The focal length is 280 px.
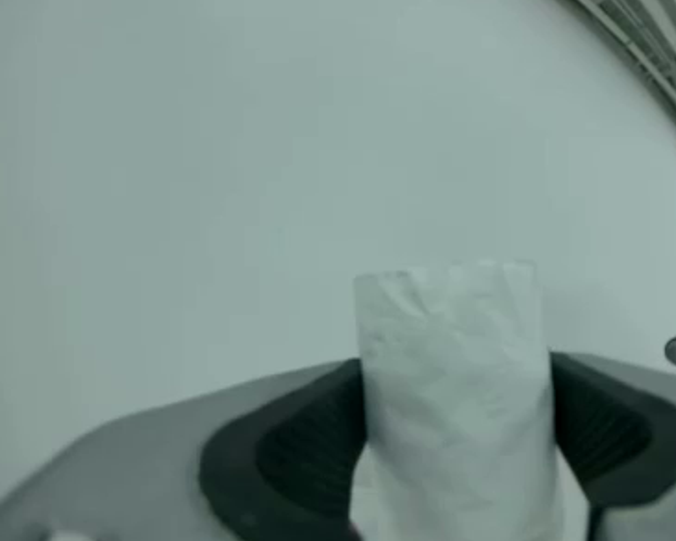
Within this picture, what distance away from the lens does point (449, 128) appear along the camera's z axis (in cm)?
40.8

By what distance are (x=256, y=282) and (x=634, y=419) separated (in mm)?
345

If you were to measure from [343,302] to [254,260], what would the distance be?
11.7 cm

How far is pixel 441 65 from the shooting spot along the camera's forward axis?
42.0 centimetres

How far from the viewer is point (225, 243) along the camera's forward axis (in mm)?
338

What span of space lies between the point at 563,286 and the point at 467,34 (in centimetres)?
62.7

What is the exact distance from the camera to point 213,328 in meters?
0.333

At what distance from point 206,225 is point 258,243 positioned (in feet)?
0.209

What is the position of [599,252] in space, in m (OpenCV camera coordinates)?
(0.627, -0.021, 0.485)

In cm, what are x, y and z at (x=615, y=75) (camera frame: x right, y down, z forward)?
(129.5, -96.8, 69.3)

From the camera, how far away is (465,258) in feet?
1.308

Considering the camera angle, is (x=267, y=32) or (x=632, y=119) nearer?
(x=267, y=32)

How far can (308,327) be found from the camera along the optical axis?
35.2 cm

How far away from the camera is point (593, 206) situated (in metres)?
0.497

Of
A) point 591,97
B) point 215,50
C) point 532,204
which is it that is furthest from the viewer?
point 591,97

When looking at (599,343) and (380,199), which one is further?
(599,343)

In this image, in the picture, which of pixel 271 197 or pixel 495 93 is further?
pixel 495 93

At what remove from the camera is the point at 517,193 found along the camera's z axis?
433 mm

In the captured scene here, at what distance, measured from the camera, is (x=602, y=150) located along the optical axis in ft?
1.786

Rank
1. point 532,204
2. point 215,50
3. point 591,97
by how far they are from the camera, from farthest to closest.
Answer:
point 591,97, point 532,204, point 215,50

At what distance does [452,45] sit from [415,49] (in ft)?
0.387

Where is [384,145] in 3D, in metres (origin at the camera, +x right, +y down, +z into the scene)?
(0.059, -0.182, 0.381)

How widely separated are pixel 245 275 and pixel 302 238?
0.079m
